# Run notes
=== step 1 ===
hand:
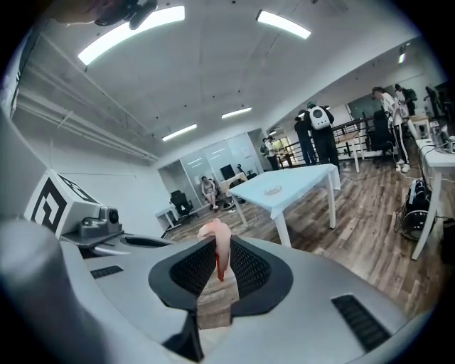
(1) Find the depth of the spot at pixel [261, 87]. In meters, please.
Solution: 3.32 m
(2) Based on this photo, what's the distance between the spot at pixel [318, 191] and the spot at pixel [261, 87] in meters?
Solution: 4.27 m
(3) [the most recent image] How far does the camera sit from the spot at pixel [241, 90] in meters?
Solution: 3.23 m
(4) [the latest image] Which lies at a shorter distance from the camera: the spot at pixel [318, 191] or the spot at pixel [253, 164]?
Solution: the spot at pixel [318, 191]
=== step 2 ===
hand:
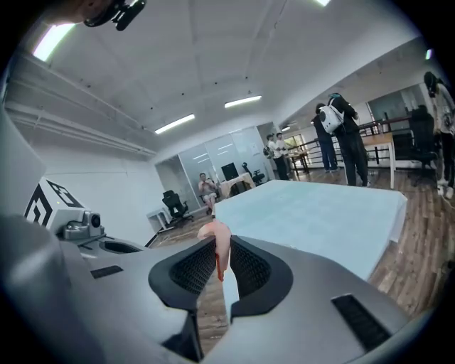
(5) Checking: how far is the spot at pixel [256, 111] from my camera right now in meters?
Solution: 3.66 m
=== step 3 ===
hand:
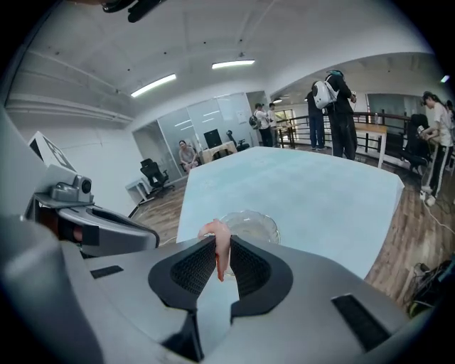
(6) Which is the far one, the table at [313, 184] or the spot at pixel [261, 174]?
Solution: the spot at pixel [261, 174]
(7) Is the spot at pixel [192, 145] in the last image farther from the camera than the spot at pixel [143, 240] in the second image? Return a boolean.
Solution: true
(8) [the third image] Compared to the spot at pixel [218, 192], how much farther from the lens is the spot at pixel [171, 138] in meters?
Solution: 2.67 m
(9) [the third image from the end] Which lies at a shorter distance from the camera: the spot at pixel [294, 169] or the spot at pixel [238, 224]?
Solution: the spot at pixel [294, 169]
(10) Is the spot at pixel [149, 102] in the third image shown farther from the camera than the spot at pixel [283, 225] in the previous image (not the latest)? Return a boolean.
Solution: true
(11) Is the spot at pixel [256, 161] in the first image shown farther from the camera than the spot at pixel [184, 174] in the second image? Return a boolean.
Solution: true
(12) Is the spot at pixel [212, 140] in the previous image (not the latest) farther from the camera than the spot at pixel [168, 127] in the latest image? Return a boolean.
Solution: true
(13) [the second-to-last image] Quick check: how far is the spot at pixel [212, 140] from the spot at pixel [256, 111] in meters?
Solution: 2.05 m
